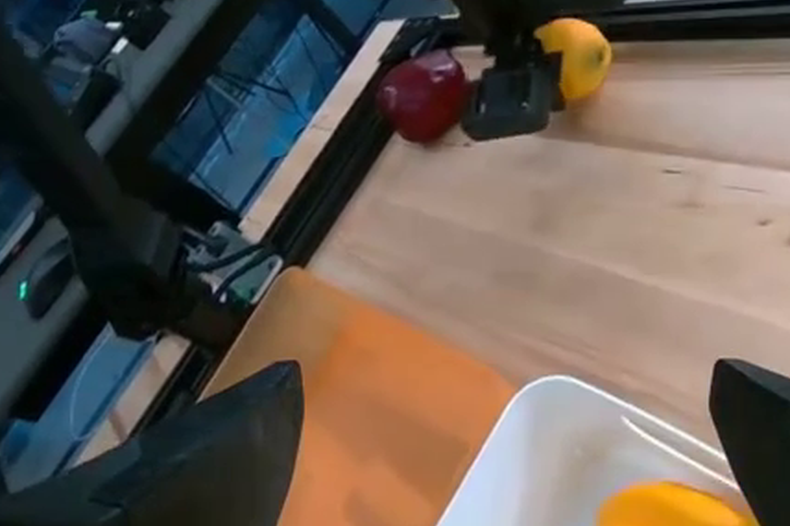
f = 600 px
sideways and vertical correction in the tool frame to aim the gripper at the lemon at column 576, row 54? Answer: right: 6.8 cm and up: 5.9 cm
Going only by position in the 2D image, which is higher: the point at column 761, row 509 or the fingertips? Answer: the fingertips
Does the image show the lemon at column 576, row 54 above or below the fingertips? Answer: above
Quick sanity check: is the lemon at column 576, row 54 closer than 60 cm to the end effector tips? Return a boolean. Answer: true
